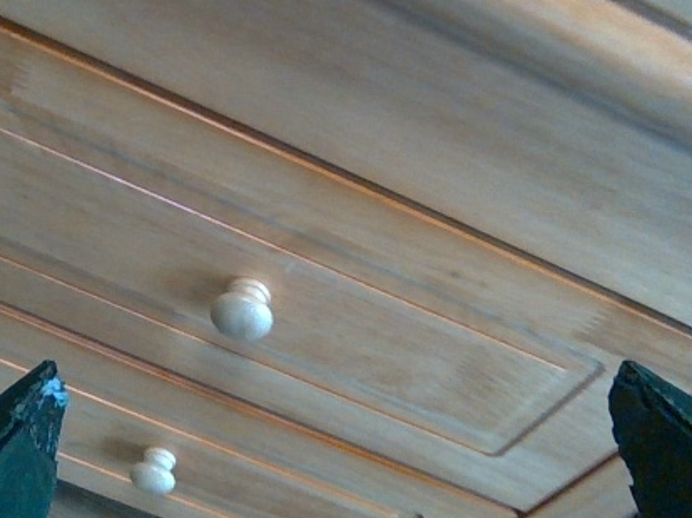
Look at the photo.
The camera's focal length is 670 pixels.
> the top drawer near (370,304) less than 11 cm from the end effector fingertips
No
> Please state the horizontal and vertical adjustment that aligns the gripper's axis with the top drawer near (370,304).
Right by 3.2 cm / down by 9.4 cm
